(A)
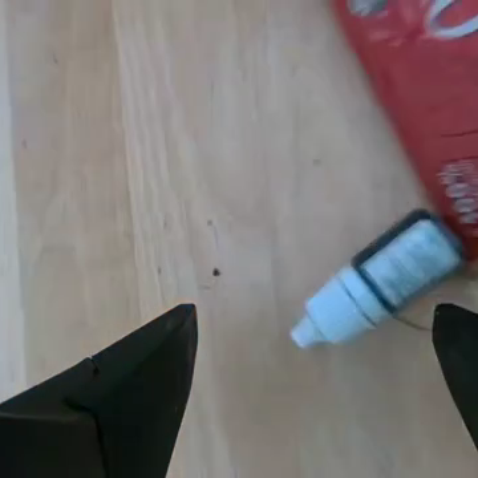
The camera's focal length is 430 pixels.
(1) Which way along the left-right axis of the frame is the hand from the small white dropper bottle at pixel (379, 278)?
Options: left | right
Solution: left
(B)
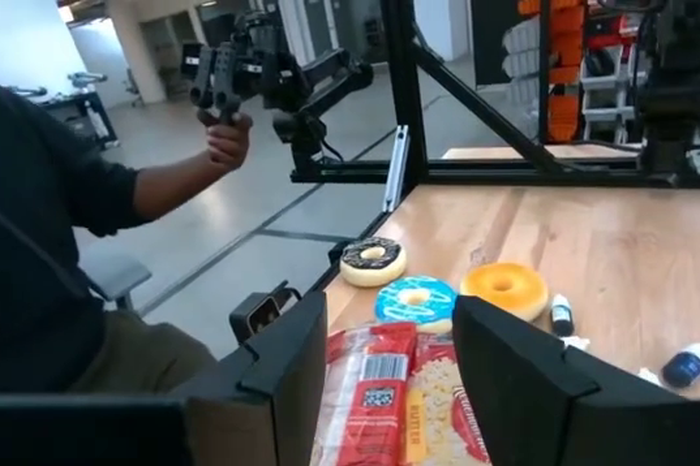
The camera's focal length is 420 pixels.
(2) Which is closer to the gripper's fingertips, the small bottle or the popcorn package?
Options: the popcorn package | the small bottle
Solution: the popcorn package
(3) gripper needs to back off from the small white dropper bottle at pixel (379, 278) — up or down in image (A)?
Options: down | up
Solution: down
